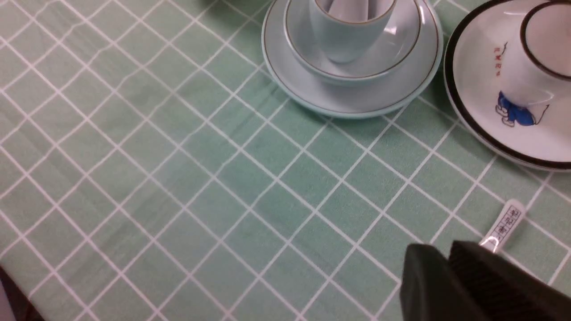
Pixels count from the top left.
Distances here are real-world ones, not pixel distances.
straight-line distance pixel (364, 112) to pixel (85, 143) ... 27.9 cm
camera depth of pixel (178, 156) ... 39.9 cm
pixel (552, 140) depth (from camera) ... 38.0 cm
Euclidean distance pixel (150, 28) to pixel (178, 156) ... 15.7 cm
estimated depth of pixel (150, 28) ... 44.8 cm
depth of pixel (85, 143) ... 40.8 cm
pixel (364, 112) depth estimate ... 38.8 cm
